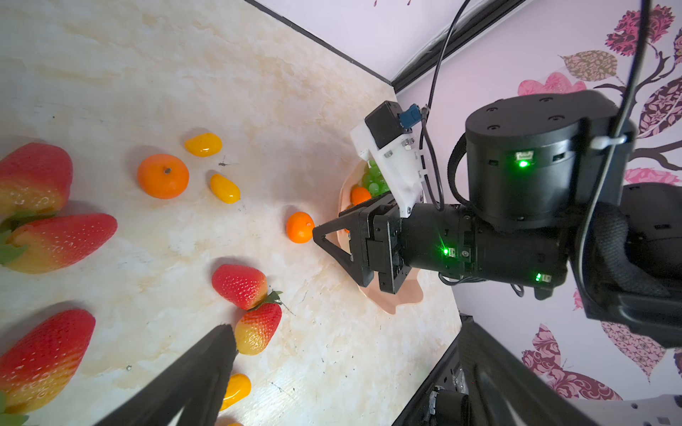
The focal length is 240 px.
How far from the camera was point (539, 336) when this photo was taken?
2.017ft

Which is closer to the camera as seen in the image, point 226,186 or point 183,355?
point 183,355

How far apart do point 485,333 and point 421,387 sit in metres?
0.489

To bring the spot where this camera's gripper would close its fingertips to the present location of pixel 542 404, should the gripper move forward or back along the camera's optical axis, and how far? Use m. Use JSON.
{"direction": "back", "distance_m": 0.039}

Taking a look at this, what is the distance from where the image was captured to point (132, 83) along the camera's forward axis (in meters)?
0.255

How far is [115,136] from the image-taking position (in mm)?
233

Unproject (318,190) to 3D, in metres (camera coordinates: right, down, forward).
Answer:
(-0.042, -0.022, 0.410)

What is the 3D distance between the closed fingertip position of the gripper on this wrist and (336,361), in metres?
0.296

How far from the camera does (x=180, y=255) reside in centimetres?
24.5

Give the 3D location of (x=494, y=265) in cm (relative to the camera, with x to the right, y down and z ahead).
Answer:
(11.0, 4.1, 17.3)

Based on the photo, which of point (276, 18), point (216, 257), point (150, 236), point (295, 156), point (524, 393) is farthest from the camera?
point (276, 18)

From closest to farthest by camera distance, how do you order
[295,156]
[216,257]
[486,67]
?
[216,257] < [295,156] < [486,67]

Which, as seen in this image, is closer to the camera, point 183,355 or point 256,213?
point 183,355

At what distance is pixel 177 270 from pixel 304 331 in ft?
0.562

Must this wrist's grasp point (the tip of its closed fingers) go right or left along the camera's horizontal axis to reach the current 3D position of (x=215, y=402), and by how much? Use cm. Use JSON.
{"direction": "left", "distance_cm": 4.6}

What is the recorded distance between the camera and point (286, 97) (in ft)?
1.358

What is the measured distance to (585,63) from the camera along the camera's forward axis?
539 mm

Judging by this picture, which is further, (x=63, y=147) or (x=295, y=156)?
(x=295, y=156)

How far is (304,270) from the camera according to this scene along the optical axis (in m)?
0.346

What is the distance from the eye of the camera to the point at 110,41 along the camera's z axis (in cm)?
25.1

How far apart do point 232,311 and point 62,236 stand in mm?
151

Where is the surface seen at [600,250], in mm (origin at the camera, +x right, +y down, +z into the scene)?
(146, 25, 135)

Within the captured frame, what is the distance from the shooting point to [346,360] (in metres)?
0.356

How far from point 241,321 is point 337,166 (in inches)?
11.66

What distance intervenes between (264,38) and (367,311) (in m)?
0.482

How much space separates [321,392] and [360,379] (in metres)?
0.076

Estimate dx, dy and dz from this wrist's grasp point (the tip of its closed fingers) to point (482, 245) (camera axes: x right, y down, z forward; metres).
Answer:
(0.103, -0.022, 0.080)
